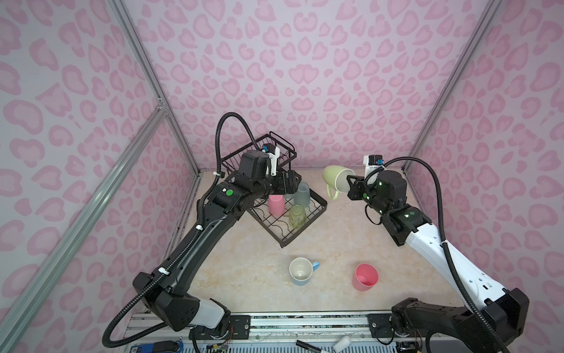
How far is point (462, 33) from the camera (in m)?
0.777
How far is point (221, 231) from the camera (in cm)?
46.8
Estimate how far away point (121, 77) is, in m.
0.735
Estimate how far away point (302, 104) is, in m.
0.984
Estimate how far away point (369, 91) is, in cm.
94.4
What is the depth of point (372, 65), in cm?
86.4
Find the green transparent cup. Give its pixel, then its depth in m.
(298, 217), 0.919 m
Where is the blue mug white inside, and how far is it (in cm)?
(301, 269), 86.5 cm
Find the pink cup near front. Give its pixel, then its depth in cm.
(365, 276), 84.8 cm
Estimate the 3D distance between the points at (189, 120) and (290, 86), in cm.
49.2
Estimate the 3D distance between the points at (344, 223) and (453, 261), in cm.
57.4
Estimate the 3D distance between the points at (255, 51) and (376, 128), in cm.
64.2
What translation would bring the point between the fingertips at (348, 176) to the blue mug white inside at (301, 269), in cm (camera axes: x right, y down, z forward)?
-15.7, 35.9, 10.4
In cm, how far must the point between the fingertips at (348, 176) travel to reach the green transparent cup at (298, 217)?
28.3
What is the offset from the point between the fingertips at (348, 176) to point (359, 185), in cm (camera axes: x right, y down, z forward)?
0.5, 3.2, -10.3
